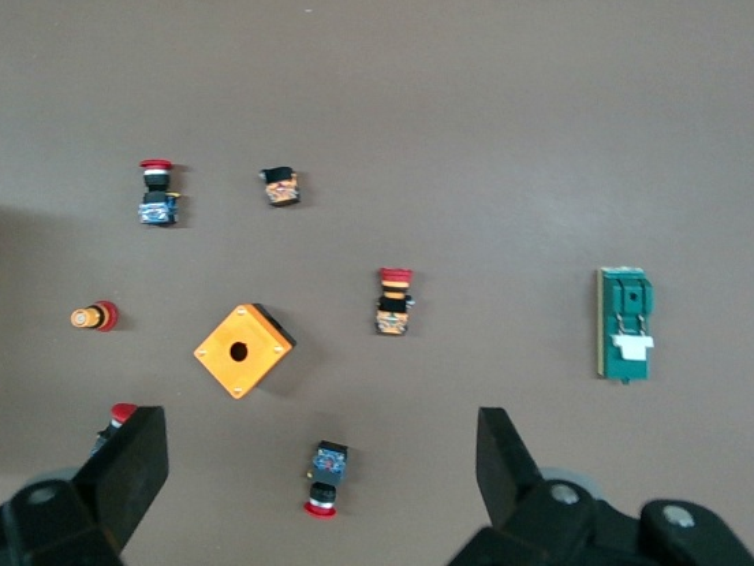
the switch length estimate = 12.4 cm
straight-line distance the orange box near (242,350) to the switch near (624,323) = 41.8 cm
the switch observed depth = 56.8 cm
